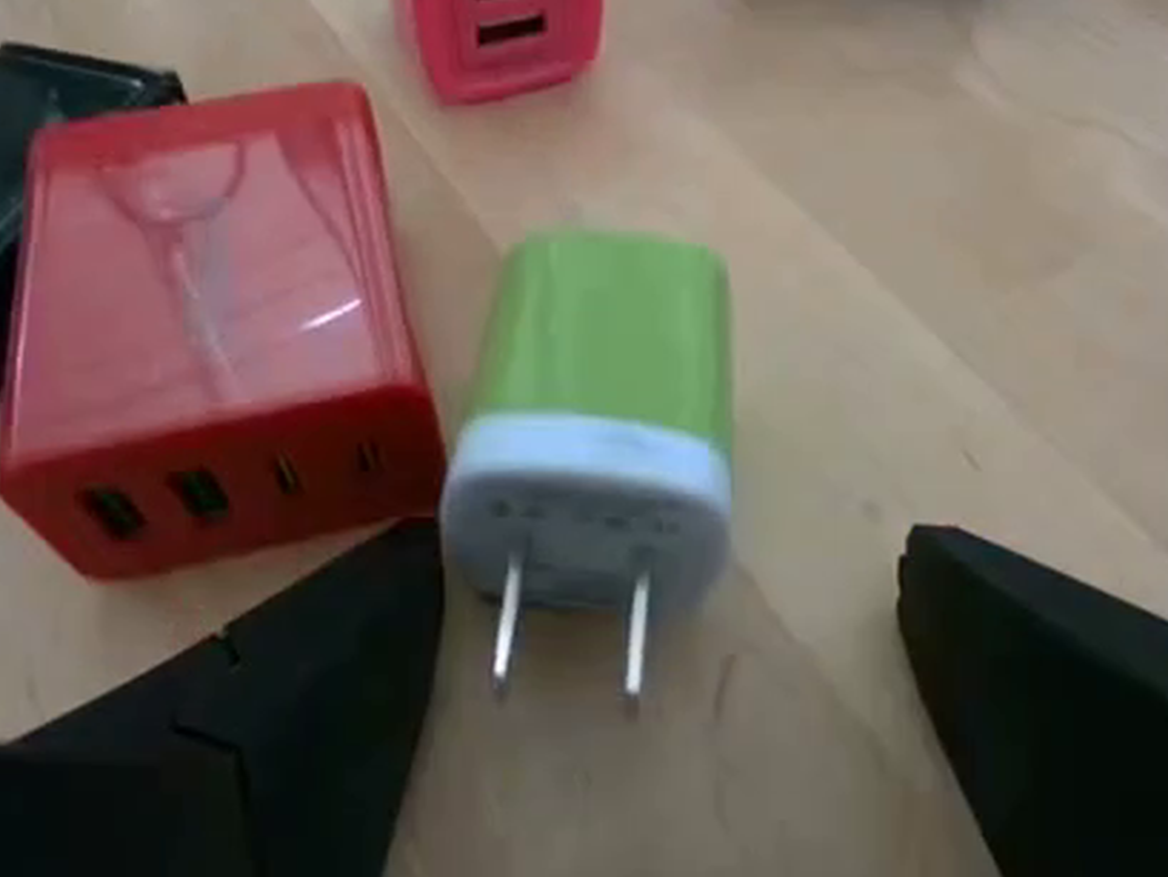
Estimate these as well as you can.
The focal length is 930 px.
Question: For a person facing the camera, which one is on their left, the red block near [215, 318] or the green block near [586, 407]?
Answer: the green block

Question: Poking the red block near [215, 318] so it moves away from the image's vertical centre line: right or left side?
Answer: right

